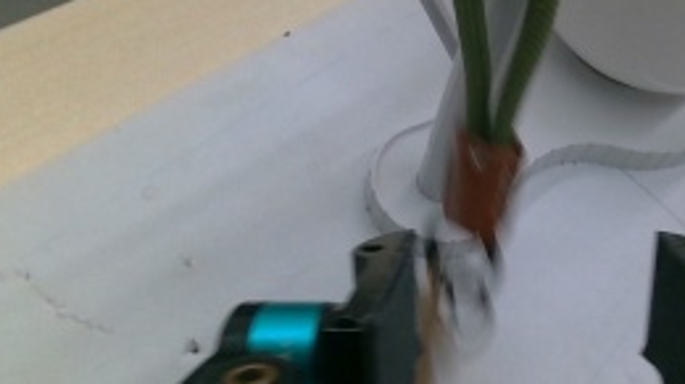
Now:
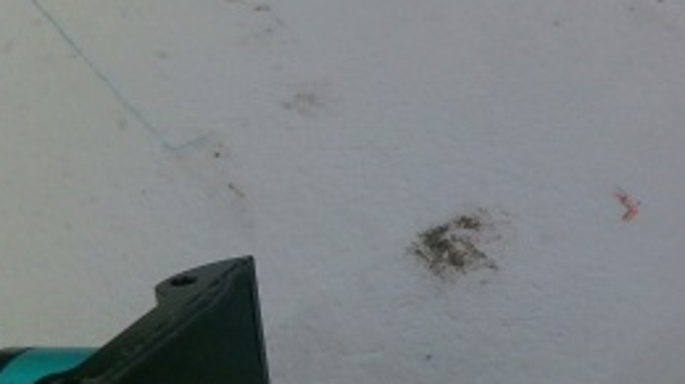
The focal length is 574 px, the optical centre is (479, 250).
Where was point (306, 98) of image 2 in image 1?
out of view
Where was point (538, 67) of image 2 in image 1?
out of view
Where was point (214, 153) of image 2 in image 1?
out of view
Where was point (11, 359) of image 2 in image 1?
on the gripper
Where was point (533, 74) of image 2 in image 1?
out of view
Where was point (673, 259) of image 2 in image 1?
out of view
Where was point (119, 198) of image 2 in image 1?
out of view
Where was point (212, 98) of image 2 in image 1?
out of view
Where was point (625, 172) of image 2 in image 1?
out of view
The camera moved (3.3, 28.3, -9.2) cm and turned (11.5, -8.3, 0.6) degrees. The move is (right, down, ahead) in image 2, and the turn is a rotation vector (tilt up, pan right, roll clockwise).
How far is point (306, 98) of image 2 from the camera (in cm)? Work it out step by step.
In image 1: out of view, so can't triangulate
Depth ~ 18.9 cm
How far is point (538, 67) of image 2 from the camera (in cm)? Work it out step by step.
In image 1: out of view, so can't triangulate
Depth ~ 21.3 cm
